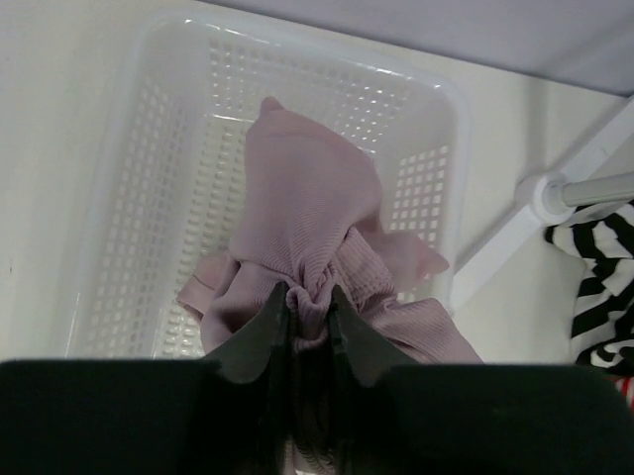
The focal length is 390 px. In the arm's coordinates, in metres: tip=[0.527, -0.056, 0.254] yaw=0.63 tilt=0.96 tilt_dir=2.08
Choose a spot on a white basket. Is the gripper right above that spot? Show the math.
White basket: pixel (199, 73)
Going straight down, the gripper lands at: (313, 291)
Gap right in the picture ≈ -0.070 m
Gap up in the picture ≈ 0.172 m
Picture right, in the arm's axes = (cos(yaw), sin(yaw)) = (cos(0.63), sin(0.63)) = (0.808, 0.589)
Picture up, in the arm's axes = (-sin(yaw), cos(yaw)) = (-0.589, 0.808)
Move = gap right × picture right + gap up × picture up = -0.070 × (0.808, 0.589) + 0.172 × (-0.589, 0.808) = (-0.158, 0.098) m
New position = tip + move = (0.527, -0.056) + (-0.158, 0.098) = (0.369, 0.042) m
Distance to move = √((-0.158)² + 0.098²) = 0.186 m
Lined up (within 0.02 m)? 0.186 ≥ 0.02, so no
